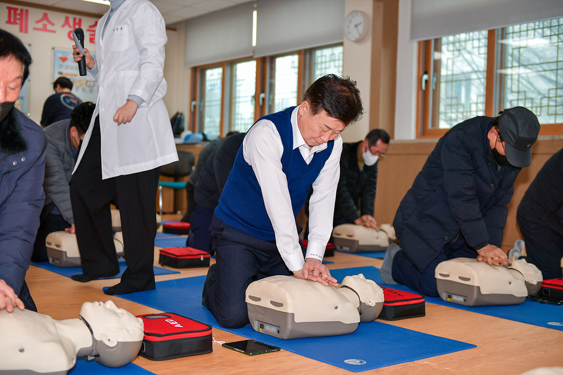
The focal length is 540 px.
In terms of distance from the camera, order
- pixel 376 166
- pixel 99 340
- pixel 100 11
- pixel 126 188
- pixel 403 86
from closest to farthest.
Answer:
1. pixel 99 340
2. pixel 126 188
3. pixel 376 166
4. pixel 403 86
5. pixel 100 11

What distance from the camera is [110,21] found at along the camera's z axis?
246 centimetres

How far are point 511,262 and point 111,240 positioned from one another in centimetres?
200

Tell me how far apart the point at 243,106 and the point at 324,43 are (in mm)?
1860

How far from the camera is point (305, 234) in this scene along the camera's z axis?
4.49 meters

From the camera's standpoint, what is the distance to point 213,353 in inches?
66.7

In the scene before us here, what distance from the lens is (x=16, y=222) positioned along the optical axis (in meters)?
1.41

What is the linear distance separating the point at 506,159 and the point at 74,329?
1.98 m

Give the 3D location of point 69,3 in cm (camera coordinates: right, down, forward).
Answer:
(-258, -225, 665)

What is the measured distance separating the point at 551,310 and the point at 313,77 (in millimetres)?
4473

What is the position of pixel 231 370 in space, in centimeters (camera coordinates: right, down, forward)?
(-14, 51, 153)

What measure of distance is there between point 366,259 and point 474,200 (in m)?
1.48

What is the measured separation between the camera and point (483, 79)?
4.75 meters

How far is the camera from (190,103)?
8.25 m

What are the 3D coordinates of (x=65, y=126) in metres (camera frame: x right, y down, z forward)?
(-1.22, -0.34, 3.08)

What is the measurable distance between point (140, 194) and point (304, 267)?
0.89 m

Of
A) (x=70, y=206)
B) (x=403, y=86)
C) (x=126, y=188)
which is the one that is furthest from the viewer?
(x=403, y=86)

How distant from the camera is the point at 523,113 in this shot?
2424 mm

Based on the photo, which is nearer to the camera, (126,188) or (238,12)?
(126,188)

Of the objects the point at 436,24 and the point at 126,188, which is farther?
the point at 436,24

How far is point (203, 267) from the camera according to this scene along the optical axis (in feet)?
10.9

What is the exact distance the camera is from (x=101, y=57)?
2492 mm

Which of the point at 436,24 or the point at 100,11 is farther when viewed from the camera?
the point at 100,11
